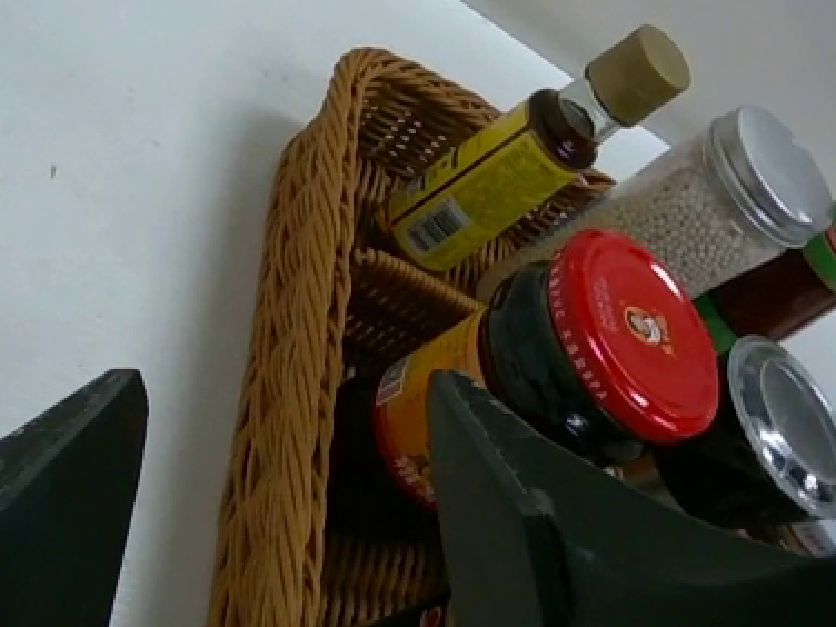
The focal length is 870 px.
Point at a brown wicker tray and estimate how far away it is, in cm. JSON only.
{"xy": [274, 536], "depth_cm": 24.9}
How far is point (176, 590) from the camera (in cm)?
28.4
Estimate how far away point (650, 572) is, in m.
0.061
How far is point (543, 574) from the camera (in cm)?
7.6
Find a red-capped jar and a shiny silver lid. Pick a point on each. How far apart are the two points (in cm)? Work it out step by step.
Red-capped jar: at (590, 341), depth ≈ 23.0 cm
Shiny silver lid: at (783, 412), depth ≈ 27.6 cm
Offset across the image ≈ 8.2 cm
Depth offset = 27.6 - 23.0 = 4.6 cm
Total distance = √(offset across the image² + depth offset²) = √(8.2² + 4.6²) = 9.4 cm
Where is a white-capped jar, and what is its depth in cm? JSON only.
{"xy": [739, 192], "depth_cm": 32.1}
